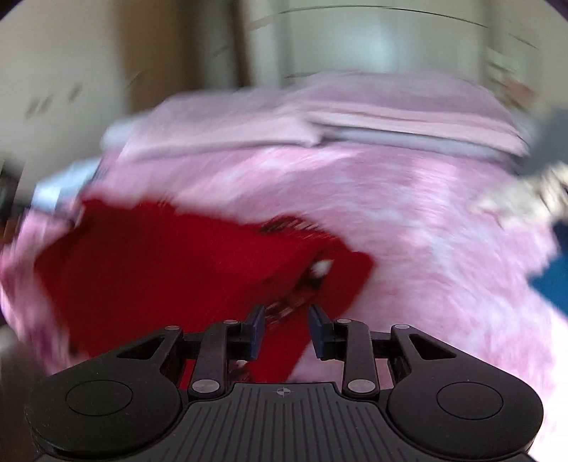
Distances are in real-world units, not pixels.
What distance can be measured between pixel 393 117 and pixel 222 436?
0.720 m

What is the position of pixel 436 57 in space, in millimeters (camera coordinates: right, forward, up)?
(1145, 1348, 1422)

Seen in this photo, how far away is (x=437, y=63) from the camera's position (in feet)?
4.510

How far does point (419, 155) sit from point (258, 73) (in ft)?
4.885

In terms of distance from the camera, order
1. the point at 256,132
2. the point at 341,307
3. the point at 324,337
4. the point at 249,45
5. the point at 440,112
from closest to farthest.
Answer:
the point at 324,337, the point at 341,307, the point at 440,112, the point at 256,132, the point at 249,45

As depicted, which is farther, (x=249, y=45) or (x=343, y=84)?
(x=249, y=45)

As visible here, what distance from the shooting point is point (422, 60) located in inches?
55.52

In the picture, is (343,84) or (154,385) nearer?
(154,385)

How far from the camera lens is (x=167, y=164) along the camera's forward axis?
2.438 ft

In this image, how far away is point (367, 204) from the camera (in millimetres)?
408

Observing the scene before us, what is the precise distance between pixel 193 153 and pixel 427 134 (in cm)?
68.4

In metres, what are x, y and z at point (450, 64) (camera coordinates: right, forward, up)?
(1.253, 1.328, 1.378)

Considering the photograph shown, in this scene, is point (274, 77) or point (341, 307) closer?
point (341, 307)

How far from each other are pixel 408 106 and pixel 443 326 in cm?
60.4

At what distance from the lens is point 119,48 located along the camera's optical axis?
1.231m

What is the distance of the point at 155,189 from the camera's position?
1.901 feet

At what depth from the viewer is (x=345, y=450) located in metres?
0.038

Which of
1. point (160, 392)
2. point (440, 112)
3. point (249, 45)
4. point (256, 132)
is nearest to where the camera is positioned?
point (160, 392)

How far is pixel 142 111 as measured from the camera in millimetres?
1683

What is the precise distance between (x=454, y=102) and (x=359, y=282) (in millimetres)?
625

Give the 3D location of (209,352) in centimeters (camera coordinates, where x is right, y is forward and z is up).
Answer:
(-2.3, 7.5, -3.2)

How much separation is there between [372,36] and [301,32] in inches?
22.02

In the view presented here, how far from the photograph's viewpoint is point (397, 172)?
0.512 meters
